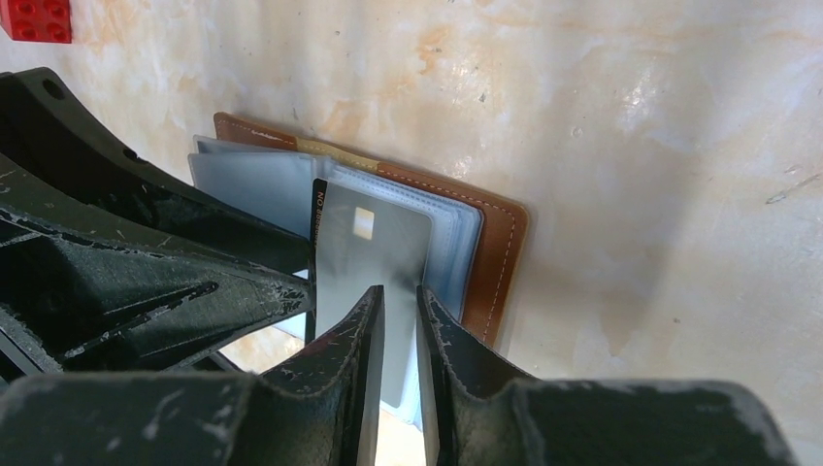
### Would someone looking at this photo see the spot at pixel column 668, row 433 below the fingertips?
yes

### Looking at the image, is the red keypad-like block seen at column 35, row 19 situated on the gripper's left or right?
left

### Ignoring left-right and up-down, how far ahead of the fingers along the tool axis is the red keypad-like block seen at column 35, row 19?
around 20.0 centimetres

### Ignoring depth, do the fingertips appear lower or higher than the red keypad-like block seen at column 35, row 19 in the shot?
lower

